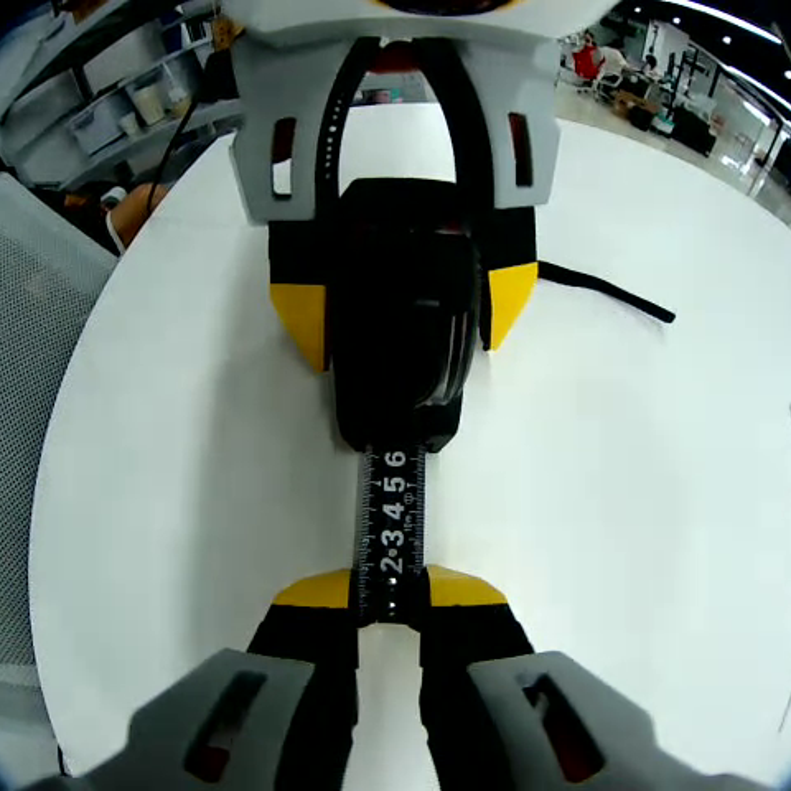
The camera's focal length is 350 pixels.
Planning a pinch grasp on the black tape measure near (391, 542): how wide is it in cm? Tell me briefly.
The black tape measure near (391, 542) measures 2.2 cm across.

From where this photo was taken, how far away is the black tape measure near (391, 542) in cm? Tell me briefly.
The range from the camera to the black tape measure near (391, 542) is 11.3 cm.

